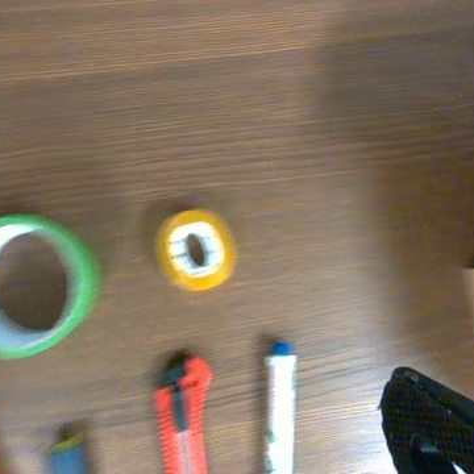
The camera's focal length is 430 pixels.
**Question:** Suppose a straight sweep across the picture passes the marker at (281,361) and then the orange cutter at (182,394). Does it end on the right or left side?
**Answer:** left

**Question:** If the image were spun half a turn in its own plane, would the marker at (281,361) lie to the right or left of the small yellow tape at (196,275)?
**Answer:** left

